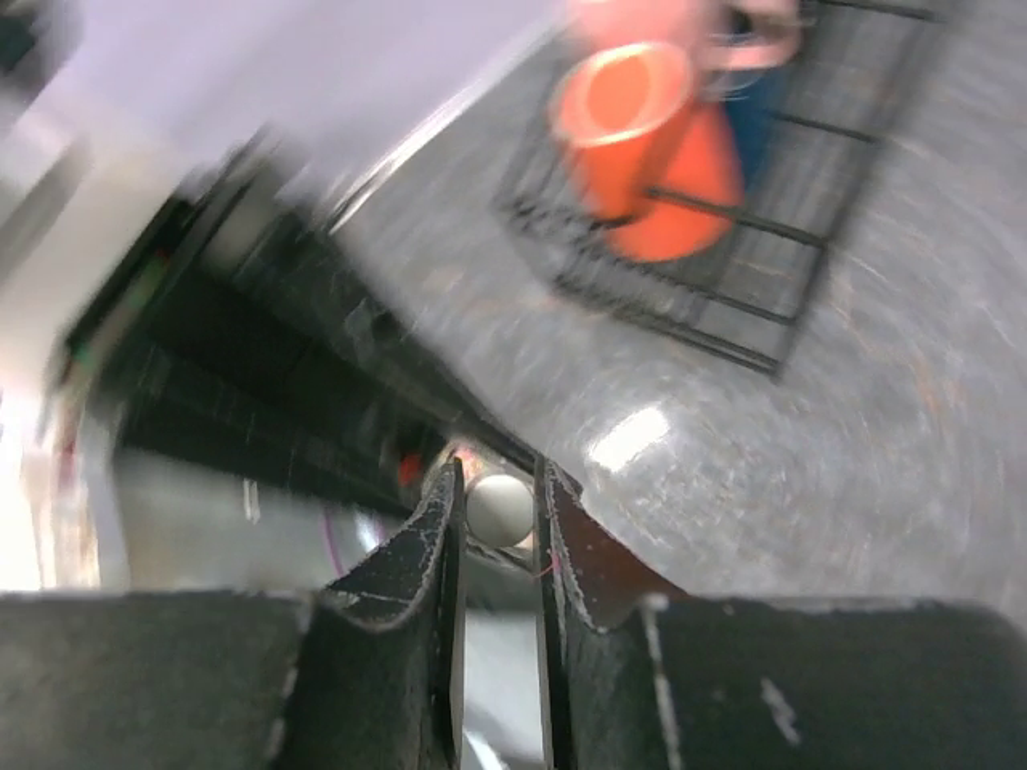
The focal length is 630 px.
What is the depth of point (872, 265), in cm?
48.3
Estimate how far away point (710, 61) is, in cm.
38.6
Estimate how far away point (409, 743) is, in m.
0.064
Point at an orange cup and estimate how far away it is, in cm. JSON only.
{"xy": [618, 111], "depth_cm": 30.6}
